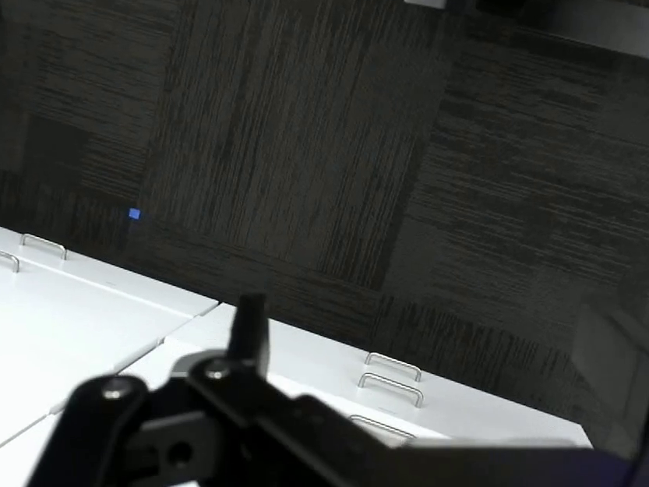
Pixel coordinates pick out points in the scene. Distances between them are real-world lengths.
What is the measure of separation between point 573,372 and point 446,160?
0.525m

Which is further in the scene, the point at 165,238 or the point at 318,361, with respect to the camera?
the point at 165,238

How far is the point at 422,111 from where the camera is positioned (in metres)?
1.187

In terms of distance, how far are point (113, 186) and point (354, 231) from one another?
0.566 meters

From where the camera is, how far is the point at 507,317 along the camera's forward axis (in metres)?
1.218

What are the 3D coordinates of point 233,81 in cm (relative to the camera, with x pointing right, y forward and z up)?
(-19.7, 124.1, 34.9)

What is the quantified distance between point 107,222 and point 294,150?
1.568ft

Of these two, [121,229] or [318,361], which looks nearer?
[318,361]

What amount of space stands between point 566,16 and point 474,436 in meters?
0.801

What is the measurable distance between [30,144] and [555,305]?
1.231 meters

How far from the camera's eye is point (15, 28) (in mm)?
1300

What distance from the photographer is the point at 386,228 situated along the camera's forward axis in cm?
123.2

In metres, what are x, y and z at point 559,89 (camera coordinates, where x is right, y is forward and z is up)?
(0.462, 1.141, 0.301)

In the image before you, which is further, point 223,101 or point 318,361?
point 223,101

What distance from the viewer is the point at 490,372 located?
124.0 cm

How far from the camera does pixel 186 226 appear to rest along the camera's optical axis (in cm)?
130.4

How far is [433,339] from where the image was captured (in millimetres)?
1249

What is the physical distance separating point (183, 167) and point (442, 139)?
22.47 inches

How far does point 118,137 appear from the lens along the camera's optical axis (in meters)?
1.299

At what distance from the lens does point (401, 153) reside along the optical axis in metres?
1.206

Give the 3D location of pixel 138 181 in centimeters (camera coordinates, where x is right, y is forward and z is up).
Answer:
(-42.6, 130.7, 14.1)
